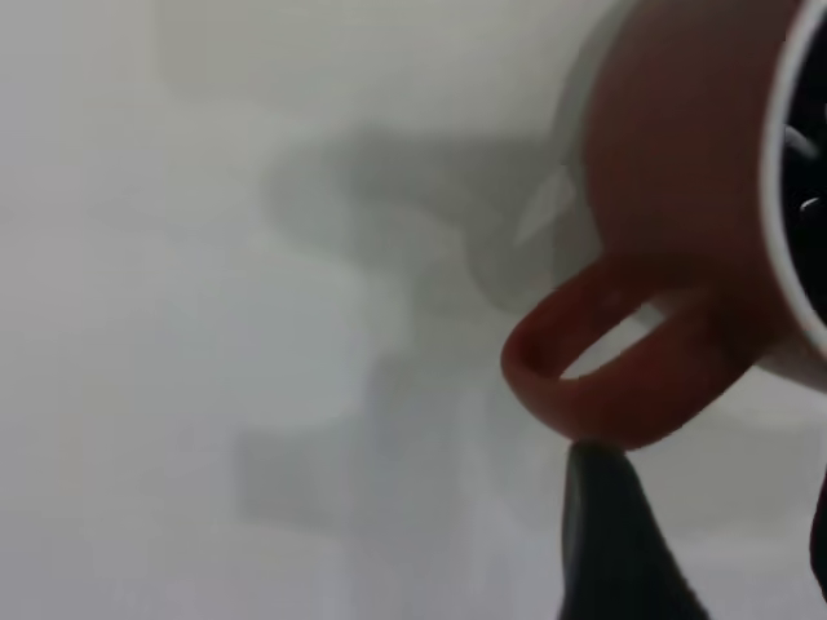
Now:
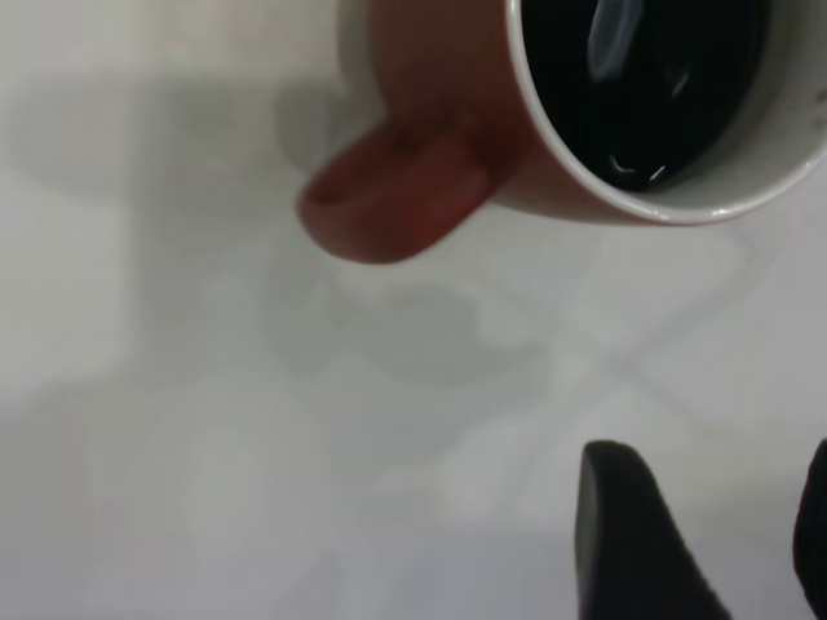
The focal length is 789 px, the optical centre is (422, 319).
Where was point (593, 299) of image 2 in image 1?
out of view
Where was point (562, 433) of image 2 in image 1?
out of view
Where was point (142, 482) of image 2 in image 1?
[493, 584]
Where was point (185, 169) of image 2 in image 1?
[499, 264]
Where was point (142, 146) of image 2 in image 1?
[457, 248]
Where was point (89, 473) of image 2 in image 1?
[442, 577]
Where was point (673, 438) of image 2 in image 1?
out of view
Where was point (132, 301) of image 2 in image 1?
[463, 402]
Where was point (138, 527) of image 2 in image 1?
out of view
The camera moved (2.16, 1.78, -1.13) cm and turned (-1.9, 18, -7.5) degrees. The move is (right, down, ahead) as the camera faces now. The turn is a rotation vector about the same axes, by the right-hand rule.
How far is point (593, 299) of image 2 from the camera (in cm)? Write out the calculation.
Same point in image 1: out of view, so can't triangulate
Depth ~ 26.3 cm
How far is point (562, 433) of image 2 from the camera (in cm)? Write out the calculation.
Same point in image 1: out of view, so can't triangulate
Depth ~ 27.3 cm
